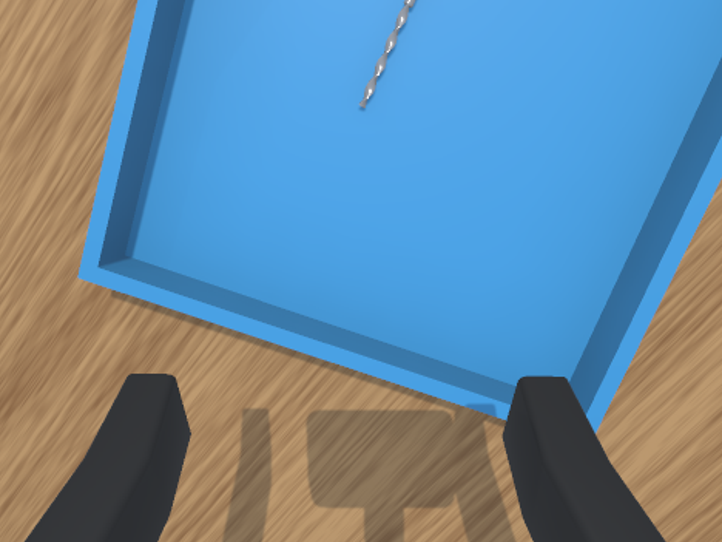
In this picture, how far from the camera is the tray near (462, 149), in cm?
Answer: 18.9 cm
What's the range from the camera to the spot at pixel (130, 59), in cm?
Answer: 16.6 cm
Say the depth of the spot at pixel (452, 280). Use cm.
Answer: 19.8 cm
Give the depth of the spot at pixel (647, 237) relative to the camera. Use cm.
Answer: 18.7 cm
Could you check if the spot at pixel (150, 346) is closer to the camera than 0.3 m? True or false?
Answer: true
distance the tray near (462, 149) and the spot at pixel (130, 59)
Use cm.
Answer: 10.4 cm
